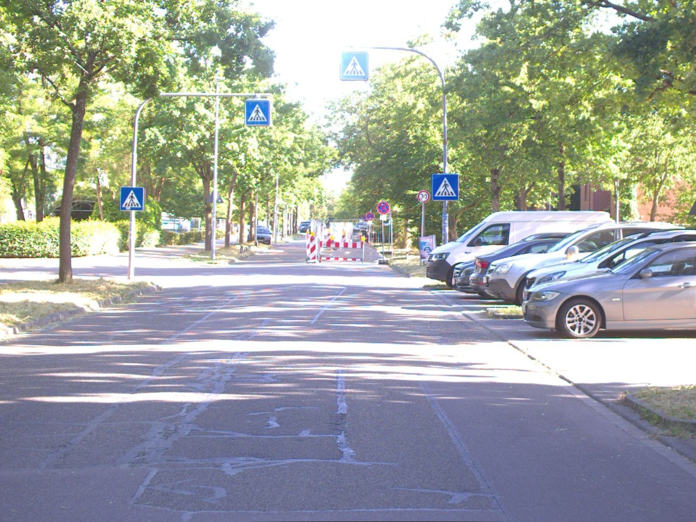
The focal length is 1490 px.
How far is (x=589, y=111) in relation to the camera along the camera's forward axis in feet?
165

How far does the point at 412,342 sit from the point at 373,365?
3.67 meters

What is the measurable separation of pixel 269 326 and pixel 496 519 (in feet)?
52.1

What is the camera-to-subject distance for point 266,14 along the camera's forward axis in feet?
115

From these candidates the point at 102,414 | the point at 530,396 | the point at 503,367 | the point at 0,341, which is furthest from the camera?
the point at 0,341

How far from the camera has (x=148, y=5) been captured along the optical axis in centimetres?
3314

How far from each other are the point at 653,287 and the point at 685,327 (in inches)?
29.4

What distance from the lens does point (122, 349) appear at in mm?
19501

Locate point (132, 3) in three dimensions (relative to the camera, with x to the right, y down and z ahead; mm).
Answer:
(-4783, -5685, 33132)

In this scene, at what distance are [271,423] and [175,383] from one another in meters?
3.39

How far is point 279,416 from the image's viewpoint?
12.2 m

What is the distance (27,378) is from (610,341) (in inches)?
353

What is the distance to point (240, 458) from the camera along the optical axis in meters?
10.1

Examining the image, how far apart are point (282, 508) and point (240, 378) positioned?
7.19m

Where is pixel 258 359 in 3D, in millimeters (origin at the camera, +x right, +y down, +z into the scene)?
(-1072, 1167, 17787)

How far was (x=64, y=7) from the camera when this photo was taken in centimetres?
3430

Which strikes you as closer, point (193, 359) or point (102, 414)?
point (102, 414)

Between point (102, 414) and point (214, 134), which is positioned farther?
point (214, 134)

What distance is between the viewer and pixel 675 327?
21.6 metres

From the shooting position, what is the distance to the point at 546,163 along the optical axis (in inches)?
1987

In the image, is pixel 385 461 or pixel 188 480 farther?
pixel 385 461

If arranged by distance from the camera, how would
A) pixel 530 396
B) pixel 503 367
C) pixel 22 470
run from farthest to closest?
1. pixel 503 367
2. pixel 530 396
3. pixel 22 470

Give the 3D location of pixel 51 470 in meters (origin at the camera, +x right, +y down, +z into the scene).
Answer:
(-1.89, 1.33, 9.55)
